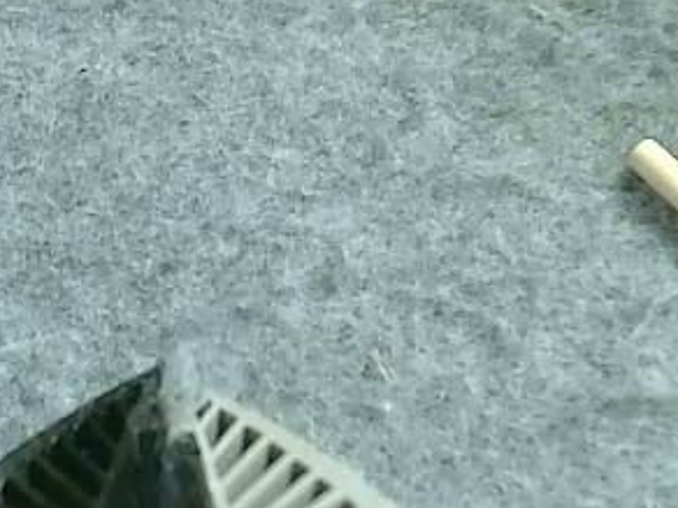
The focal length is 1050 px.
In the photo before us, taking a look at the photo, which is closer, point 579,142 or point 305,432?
point 305,432

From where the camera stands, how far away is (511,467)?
6.55 inches

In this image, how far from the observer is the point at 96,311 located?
0.175 m

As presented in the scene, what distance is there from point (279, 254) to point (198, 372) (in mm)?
25

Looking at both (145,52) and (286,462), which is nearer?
(286,462)

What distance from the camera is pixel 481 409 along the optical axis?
6.68 inches

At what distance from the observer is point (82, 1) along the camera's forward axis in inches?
7.82

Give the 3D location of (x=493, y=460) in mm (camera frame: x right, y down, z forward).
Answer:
(24, 32, 167)

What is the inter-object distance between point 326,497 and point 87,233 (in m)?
0.086

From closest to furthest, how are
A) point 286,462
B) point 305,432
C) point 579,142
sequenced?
1. point 286,462
2. point 305,432
3. point 579,142

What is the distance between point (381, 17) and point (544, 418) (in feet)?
0.259

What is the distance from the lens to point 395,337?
17.4 centimetres

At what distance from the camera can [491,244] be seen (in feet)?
0.591

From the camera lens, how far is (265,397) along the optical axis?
0.556 feet

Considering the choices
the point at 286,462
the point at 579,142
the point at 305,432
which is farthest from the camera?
the point at 579,142

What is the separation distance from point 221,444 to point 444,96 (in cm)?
9.0

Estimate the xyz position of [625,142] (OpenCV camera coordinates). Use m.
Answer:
(0.049, -0.019, 0.188)

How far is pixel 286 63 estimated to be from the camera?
0.193 m

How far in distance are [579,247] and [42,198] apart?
3.65 inches

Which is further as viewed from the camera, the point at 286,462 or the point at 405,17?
the point at 405,17

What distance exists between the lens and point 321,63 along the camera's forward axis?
19.3cm

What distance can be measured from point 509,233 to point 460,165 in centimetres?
1.5

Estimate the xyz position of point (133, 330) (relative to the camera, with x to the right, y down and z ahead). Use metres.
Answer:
(-0.034, 0.013, 0.174)
